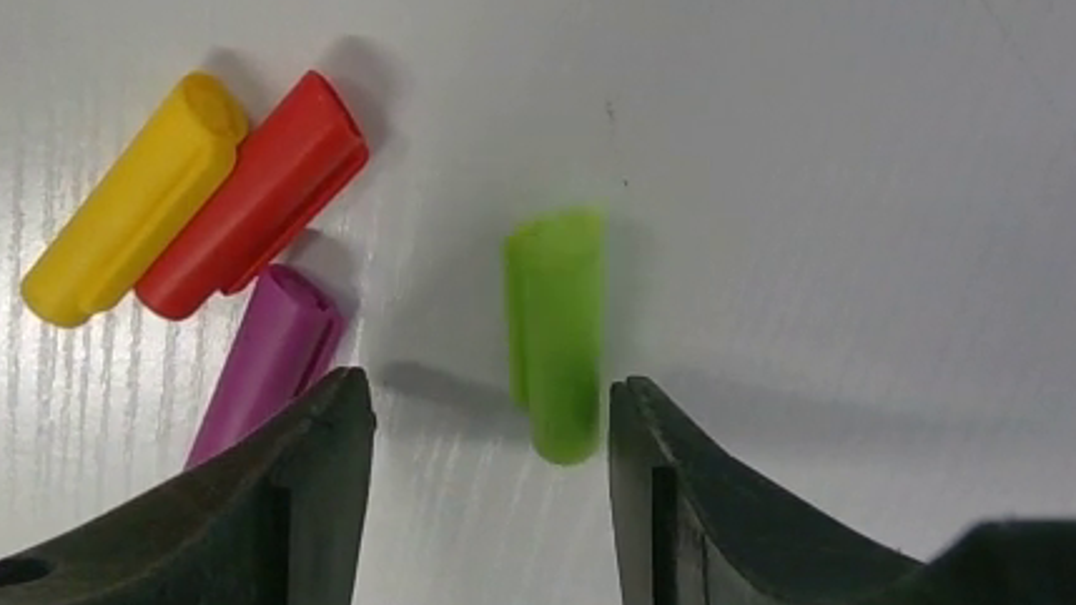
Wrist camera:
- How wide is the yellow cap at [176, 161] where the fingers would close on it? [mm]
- 13 mm
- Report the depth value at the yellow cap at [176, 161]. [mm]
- 134 mm
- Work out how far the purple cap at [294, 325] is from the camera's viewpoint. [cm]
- 14.5 cm
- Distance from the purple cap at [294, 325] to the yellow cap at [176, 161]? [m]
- 0.029 m
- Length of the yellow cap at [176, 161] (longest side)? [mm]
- 42 mm
